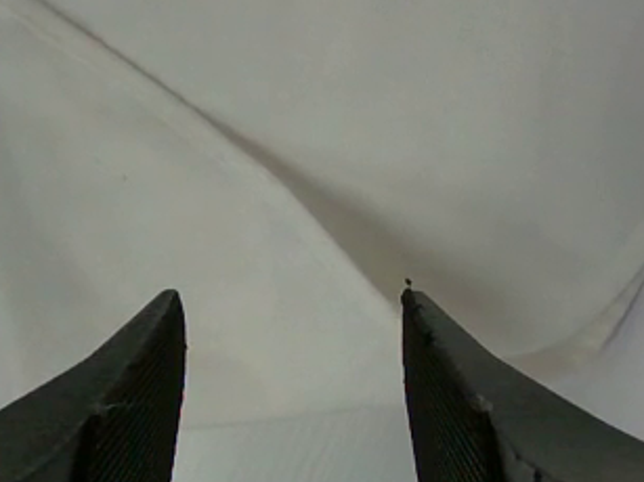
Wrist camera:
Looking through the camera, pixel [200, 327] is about 33.1 cm away.
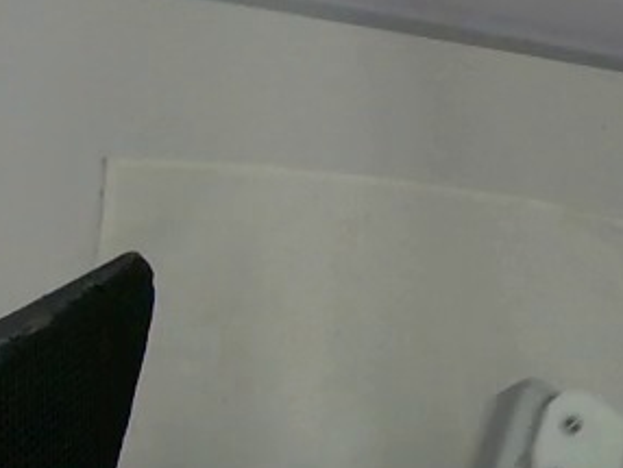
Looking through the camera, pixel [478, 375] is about 66.8 cm away.
